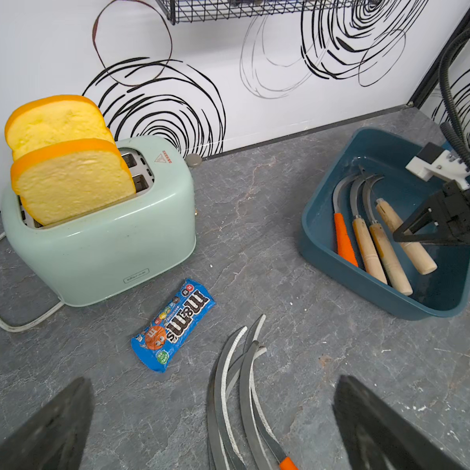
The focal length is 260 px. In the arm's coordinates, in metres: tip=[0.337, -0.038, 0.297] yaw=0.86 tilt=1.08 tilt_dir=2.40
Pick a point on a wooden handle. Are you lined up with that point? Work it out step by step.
Wooden handle: pixel (423, 261)
Where the gripper would land if lowered vertically: (202, 419)
Gap right in the image ≈ 0.331 m
Gap up in the image ≈ 0.186 m
Image right, in the arm's axes = (cos(yaw), sin(yaw)) = (cos(0.86), sin(0.86)) = (0.652, 0.758)
Image up, in the arm's axes = (-sin(yaw), cos(yaw)) = (-0.758, 0.652)
Move = gap right × image right + gap up × image up = 0.331 × (0.652, 0.758) + 0.186 × (-0.758, 0.652) = (0.075, 0.372) m
Goal = tip + move = (0.337, -0.038) + (0.075, 0.372) = (0.412, 0.334) m
Length of the move = √(0.075² + 0.372²) = 0.379 m
Lined up (within 0.02 m)? 0.379 ≥ 0.02, so no
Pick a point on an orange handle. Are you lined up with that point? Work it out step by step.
Orange handle: pixel (342, 235)
Where the gripper would land if lowered vertically: (202, 419)
Gap right in the image ≈ 0.245 m
Gap up in the image ≈ 0.257 m
Image right, in the arm's axes = (cos(yaw), sin(yaw)) = (cos(0.86), sin(0.86)) = (0.652, 0.758)
Image up, in the arm's axes = (-sin(yaw), cos(yaw)) = (-0.758, 0.652)
Move = gap right × image right + gap up × image up = 0.245 × (0.652, 0.758) + 0.257 × (-0.758, 0.652) = (-0.035, 0.353) m
Goal = tip + move = (0.337, -0.038) + (-0.035, 0.353) = (0.302, 0.315) m
Length of the move = √((-0.035)² + 0.353²) = 0.355 m
Lined up (within 0.02 m)? 0.355 ≥ 0.02, so no
